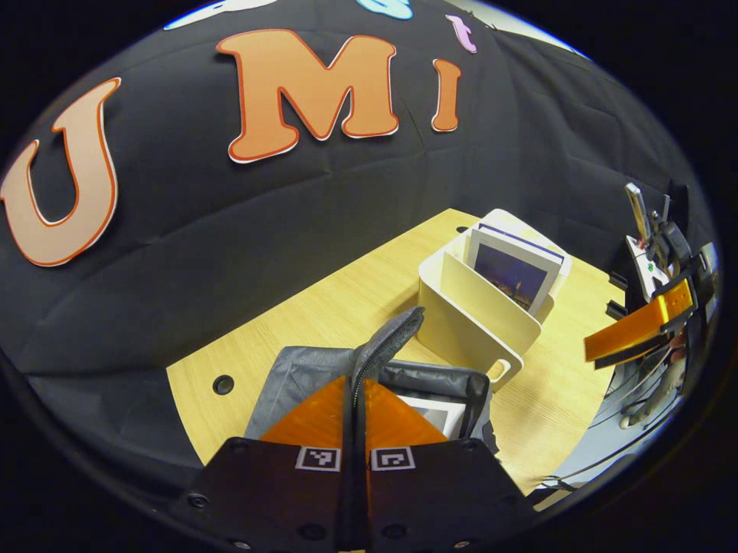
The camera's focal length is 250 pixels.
- How far from the camera would you say the cream plastic bookshelf near (471, 306) is? Use a full sentence.
- Looking through the camera, the cream plastic bookshelf near (471, 306) is about 43.7 cm away.
- What's the z-distance of the point at (197, 233) from the camera? Use a full sentence.
- The z-distance from the camera to the point at (197, 233) is 34.0 cm.
- The point at (380, 422) and the grey fabric schoolbag near (310, 369): which one is nearer to the camera? Use a full sentence.
- Of the grey fabric schoolbag near (310, 369) and the point at (380, 422), the one nearer the lens is the point at (380, 422).
- Distance from the pale wooden table near (318, 306) to the cream plastic bookshelf near (471, 306)? Use a full sentence.
- The pale wooden table near (318, 306) lies at a distance from the cream plastic bookshelf near (471, 306) of about 35.9 cm.
- distance from camera to the pale wooden table near (318, 306)? Use a full sentence.
- The pale wooden table near (318, 306) is at a depth of 59.6 cm.
- How far away from the viewer does the point at (348, 228) sit? Use a full sentence.
- The picture puts the point at (348, 228) at a depth of 61.4 cm.
- If I'm looking through this camera, how far away is the point at (266, 370)? Use a full sentence.
- The picture puts the point at (266, 370) at a depth of 45.4 cm.
